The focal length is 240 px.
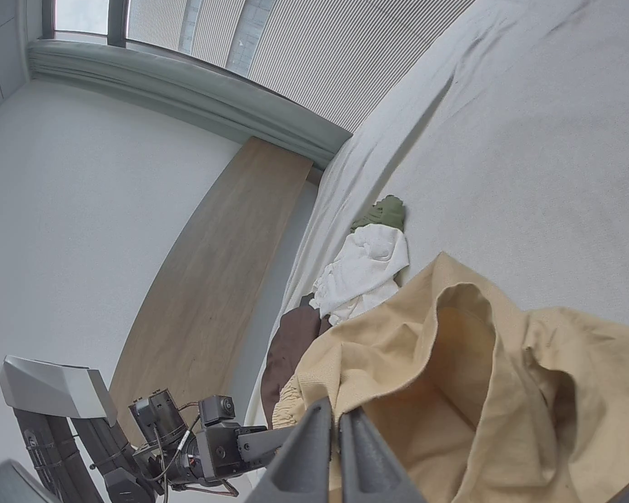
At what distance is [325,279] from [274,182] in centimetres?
82.6

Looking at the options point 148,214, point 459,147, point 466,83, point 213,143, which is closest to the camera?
point 459,147

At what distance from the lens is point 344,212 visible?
68.1 cm

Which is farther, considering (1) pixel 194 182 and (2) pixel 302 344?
(1) pixel 194 182

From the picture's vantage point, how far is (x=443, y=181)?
31.0 cm

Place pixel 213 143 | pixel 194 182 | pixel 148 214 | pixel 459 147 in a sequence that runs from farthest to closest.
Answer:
1. pixel 213 143
2. pixel 194 182
3. pixel 148 214
4. pixel 459 147

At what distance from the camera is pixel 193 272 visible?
0.843 m

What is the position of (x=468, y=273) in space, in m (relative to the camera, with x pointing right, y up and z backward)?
(0.115, -0.014, -0.155)

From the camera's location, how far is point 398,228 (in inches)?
14.24

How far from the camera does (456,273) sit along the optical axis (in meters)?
0.152

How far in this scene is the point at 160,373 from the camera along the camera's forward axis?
64.6 centimetres

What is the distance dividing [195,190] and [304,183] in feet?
1.779

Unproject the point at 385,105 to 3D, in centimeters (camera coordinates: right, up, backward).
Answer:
(26.6, 57.7, -82.7)

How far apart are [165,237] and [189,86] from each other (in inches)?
31.32

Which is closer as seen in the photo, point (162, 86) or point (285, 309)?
point (285, 309)

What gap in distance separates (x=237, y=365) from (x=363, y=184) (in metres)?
0.725

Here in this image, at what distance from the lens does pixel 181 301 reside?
0.781 metres

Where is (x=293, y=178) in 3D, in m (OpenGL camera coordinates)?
(-0.115, 0.387, -1.229)

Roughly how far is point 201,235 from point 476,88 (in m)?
0.980

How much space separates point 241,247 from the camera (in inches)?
37.77

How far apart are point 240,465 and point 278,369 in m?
0.288

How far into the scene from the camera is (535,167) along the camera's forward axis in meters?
0.172

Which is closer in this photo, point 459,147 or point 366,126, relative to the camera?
point 459,147
